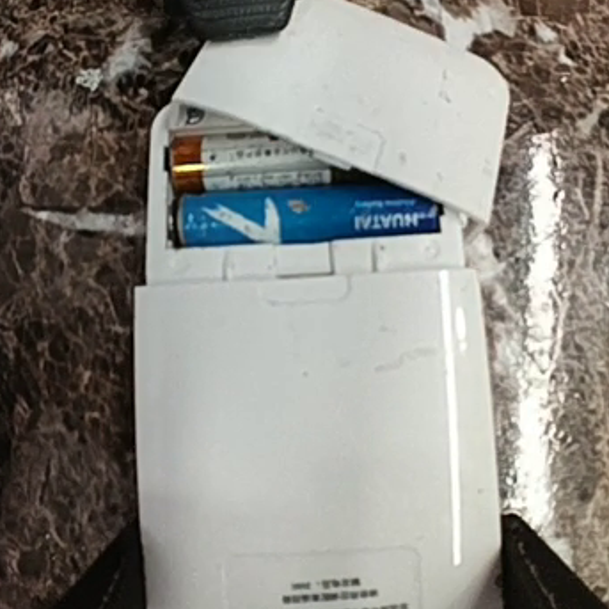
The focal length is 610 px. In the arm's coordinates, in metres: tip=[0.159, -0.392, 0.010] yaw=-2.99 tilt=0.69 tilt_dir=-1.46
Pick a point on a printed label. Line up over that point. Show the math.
Printed label: pixel (306, 602)
Where the gripper would land: (328, 550)
Error right in the image ≈ -0.004 m
Error up in the image ≈ -0.004 m
Image right, in the arm's axes = (cos(yaw), sin(yaw)) = (cos(-2.99), sin(-2.99)) = (-0.989, -0.151)
Image up, in the arm's axes = (-sin(yaw), cos(yaw)) = (0.151, -0.989)
Move = error right × image right + error up × image up = -0.004 × (-0.989, -0.151) + (-0.004) × (0.151, -0.989) = (0.003, 0.005) m
Goal = tip + move = (0.159, -0.392) + (0.003, 0.005) = (0.162, -0.387) m
Length of the move = √(0.003² + 0.005²) = 0.006 m
Already lined up (within 0.02 m)? 0.006 < 0.02, so yes
